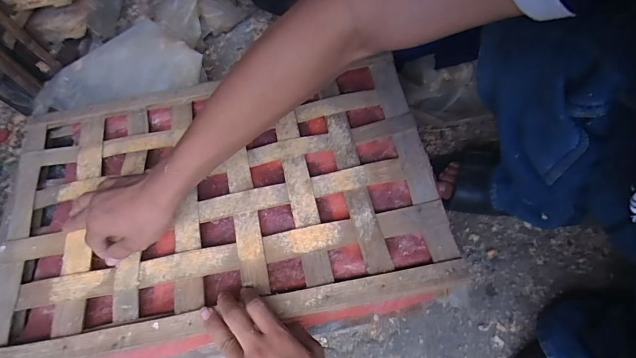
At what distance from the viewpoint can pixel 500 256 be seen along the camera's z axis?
0.557 m

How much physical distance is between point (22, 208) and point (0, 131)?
1.446 ft

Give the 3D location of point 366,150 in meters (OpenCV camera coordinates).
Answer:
(0.066, -0.039, 0.465)

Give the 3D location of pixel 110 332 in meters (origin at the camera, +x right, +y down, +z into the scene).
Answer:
(-0.226, 0.167, 0.377)

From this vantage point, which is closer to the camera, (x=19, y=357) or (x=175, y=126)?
(x=19, y=357)

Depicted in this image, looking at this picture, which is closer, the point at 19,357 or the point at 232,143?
the point at 232,143

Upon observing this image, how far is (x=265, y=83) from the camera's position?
282 mm

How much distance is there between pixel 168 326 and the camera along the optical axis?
0.373 m

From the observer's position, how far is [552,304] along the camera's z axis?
0.518 m

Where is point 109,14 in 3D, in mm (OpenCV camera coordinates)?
(-462, -364, 760)

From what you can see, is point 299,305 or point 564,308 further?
point 564,308

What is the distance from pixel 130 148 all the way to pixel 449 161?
1.691ft

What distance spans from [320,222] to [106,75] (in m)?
0.537

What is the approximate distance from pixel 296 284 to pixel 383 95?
0.912 ft

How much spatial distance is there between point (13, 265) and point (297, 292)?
358 millimetres

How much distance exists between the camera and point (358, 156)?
0.456 meters

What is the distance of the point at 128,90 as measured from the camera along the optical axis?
2.159ft

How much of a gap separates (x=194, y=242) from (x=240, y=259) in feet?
0.202

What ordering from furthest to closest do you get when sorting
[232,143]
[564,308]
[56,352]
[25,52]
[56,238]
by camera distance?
[25,52], [564,308], [56,238], [56,352], [232,143]

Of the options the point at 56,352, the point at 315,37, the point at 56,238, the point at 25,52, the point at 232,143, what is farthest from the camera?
the point at 25,52

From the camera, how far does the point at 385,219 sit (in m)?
0.420

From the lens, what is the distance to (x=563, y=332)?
47.3 cm

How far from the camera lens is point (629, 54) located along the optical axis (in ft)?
0.594
